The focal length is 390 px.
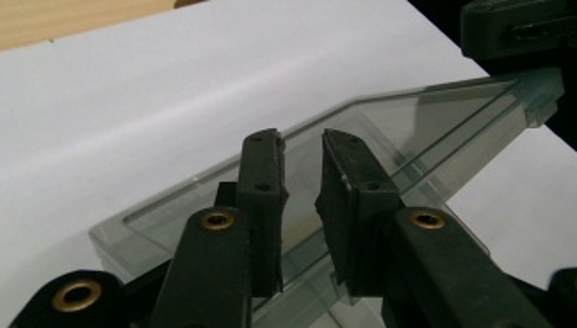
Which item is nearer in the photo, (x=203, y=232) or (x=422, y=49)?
(x=203, y=232)

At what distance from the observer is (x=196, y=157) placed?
0.885 feet

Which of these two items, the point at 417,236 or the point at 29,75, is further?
the point at 29,75

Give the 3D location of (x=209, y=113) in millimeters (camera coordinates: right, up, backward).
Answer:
(-61, 39, -295)

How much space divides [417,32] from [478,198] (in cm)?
21.8

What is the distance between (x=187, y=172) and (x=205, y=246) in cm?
20.1

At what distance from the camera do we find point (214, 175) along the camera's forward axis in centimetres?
25.1

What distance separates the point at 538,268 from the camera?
31.9 cm

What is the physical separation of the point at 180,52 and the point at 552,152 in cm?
38.8

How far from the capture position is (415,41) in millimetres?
444

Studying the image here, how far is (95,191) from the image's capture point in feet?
0.776

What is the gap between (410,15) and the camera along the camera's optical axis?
473mm

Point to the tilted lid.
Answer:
(433, 129)

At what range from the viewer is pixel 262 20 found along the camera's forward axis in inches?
14.72

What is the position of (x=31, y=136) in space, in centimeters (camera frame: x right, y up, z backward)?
(-16.6, 1.8, -24.2)

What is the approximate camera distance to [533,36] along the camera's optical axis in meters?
0.175

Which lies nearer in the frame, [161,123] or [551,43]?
[551,43]

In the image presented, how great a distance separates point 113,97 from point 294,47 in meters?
0.173
